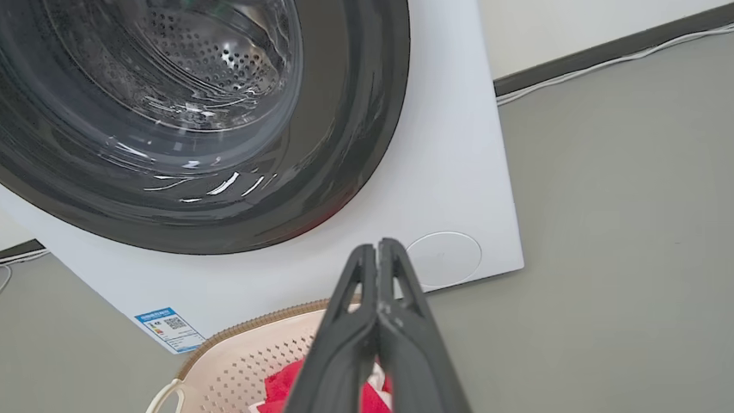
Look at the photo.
**Question:** State how much farther from the camera the spot at pixel [557, 260] is than the spot at pixel [22, 0]. Reply in plain English.
**Answer:** Estimated 8.1in.

**Question:** Which object lies further away from the lens, the basket at [209, 379] or the spot at pixel [60, 339]? Reply in plain English.
**Answer:** I think the spot at pixel [60, 339].

**Question:** From this vantage point, how far off is the spot at pixel [279, 231]? Reply in plain English.
**Answer:** Its depth is about 19.2in.

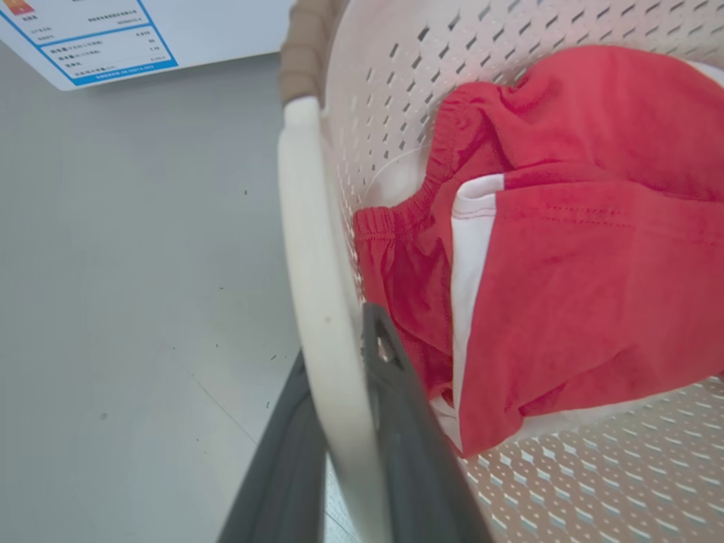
**Question:** State how much farther from the camera the spot at pixel [165, 86] is than the spot at pixel [539, 74]. Reply in plain English.
**Answer:** Estimated 2.7in.

**Question:** Which object lies further away from the lens, the spot at pixel [136, 327] or the spot at pixel [627, 243]? Reply in plain English.
**Answer:** I think the spot at pixel [136, 327].

**Question:** From this vantage point, how far off is the spot at pixel [574, 65]? Reply in plain English.
**Answer:** Its depth is about 6.1in.

